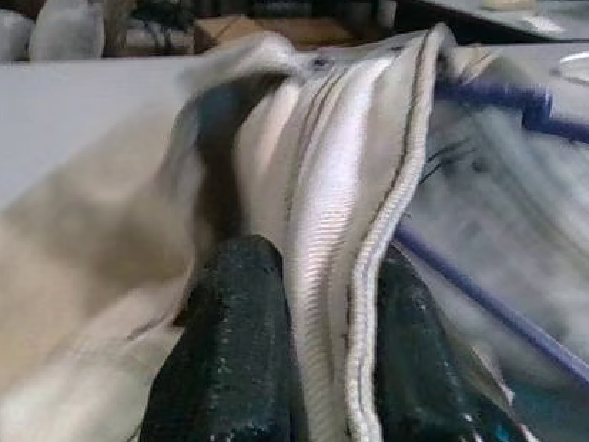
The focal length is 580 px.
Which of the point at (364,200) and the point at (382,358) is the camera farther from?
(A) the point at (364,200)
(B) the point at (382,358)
A
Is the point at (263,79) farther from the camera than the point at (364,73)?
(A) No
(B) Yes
B
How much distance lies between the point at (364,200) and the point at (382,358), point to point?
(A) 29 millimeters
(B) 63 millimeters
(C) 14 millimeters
A
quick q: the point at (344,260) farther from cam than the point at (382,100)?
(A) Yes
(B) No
B
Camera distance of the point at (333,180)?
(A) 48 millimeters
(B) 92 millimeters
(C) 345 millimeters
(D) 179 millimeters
B
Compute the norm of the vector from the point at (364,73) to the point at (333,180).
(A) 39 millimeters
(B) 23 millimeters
A
